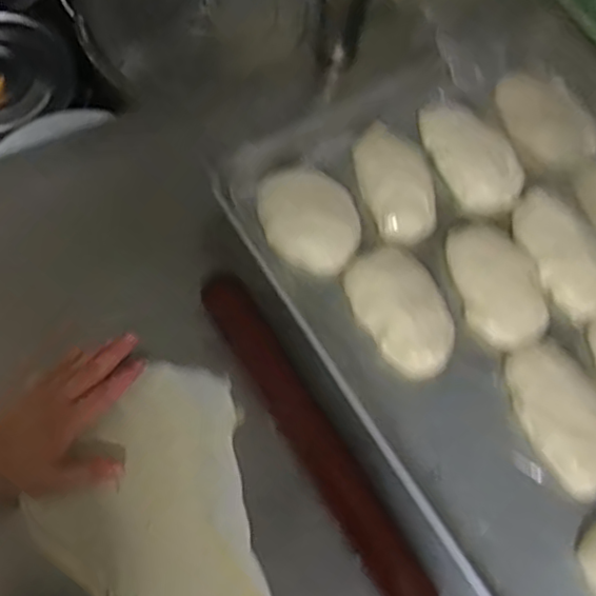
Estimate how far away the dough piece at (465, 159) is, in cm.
65.5
